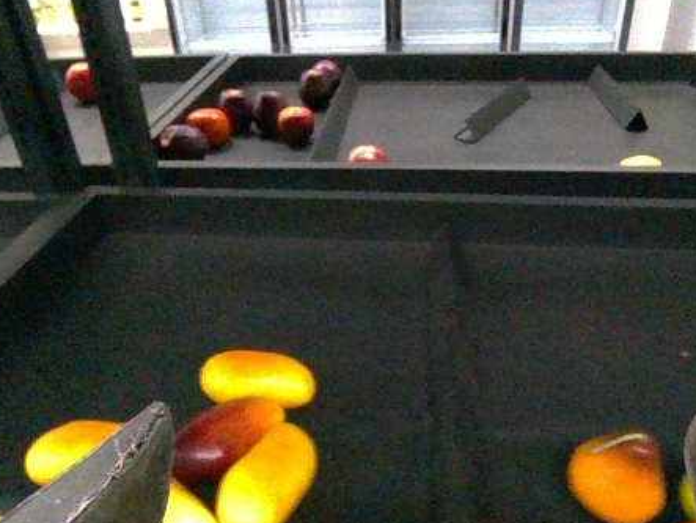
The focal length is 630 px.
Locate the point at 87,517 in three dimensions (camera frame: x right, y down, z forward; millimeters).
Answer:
(-31, 30, 74)

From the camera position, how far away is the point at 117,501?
0.080 meters

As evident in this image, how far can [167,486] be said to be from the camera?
0.096 meters

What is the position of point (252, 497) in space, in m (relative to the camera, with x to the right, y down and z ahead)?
(-0.074, 0.184, 0.483)

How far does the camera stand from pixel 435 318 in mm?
755

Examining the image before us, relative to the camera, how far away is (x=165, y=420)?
0.316 ft

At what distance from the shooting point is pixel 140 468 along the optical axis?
0.281 feet

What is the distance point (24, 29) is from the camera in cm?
85.2

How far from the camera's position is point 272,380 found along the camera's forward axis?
2.067 feet

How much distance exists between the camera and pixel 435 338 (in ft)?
2.374

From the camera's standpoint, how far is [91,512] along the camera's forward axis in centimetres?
7.5

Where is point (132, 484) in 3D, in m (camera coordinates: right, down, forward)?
(-0.029, 0.030, 0.084)
